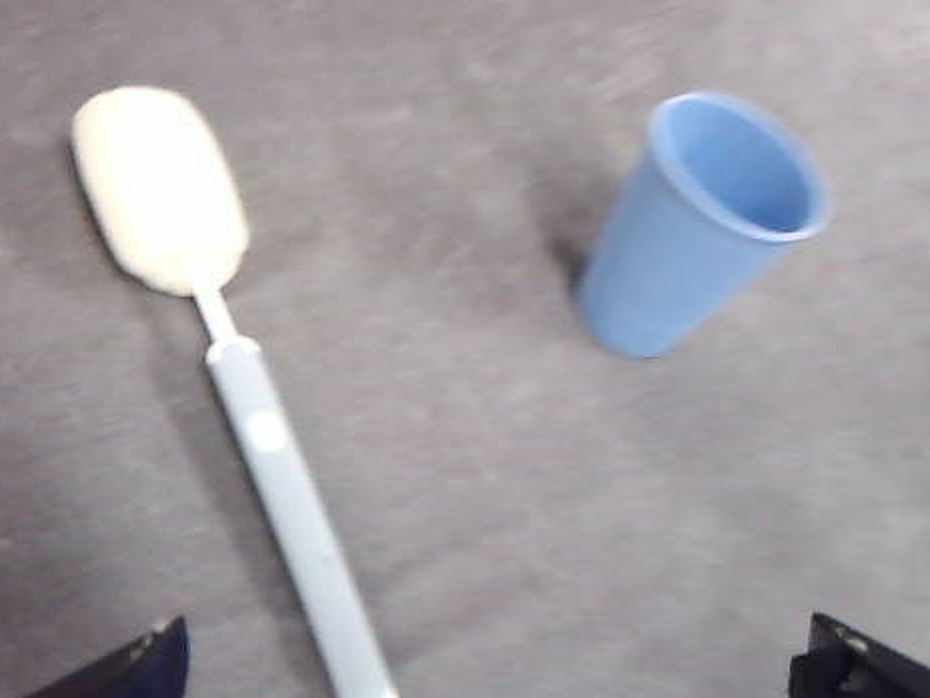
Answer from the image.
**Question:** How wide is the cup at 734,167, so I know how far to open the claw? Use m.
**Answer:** Maybe 0.070 metres.

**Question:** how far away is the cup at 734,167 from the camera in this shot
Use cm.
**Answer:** Looks like 42.2 centimetres.

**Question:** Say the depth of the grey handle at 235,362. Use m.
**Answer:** Looks like 0.351 metres.

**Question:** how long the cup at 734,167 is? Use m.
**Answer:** I'd put the cup at 734,167 at 0.118 metres.

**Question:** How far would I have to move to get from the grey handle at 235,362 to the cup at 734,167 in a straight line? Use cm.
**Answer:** I get 24.2 centimetres.

